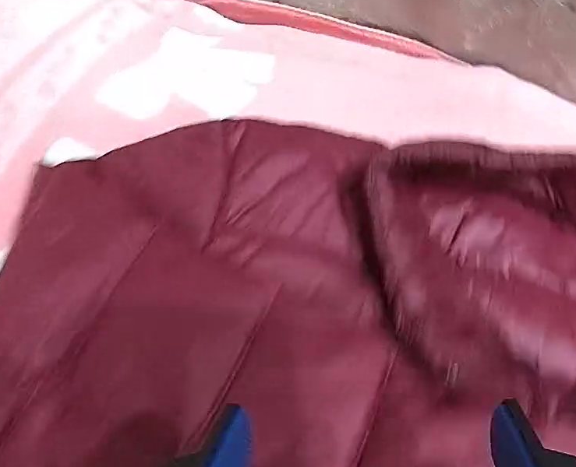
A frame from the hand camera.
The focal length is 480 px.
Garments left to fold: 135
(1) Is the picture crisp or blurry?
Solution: Blurry
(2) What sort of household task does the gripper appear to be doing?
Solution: Handling or folding clothing
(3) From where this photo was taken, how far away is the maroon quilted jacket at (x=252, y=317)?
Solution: about 7.8 inches
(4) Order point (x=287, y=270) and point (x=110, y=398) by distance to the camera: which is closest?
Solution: point (x=110, y=398)
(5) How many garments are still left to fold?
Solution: 135 garments
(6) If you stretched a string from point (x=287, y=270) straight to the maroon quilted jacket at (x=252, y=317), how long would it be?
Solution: about 1.1 inches
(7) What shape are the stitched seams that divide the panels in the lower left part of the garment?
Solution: Mostly straight lines
